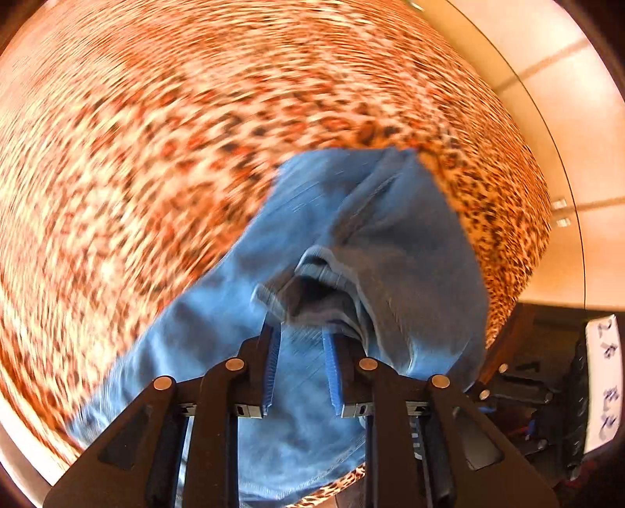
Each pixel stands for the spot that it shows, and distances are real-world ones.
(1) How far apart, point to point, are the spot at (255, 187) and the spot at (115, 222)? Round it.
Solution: approx 11cm
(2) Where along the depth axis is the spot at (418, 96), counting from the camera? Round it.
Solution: The camera is 19cm from the spot at (418, 96).
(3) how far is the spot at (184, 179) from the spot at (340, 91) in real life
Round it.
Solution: roughly 14cm
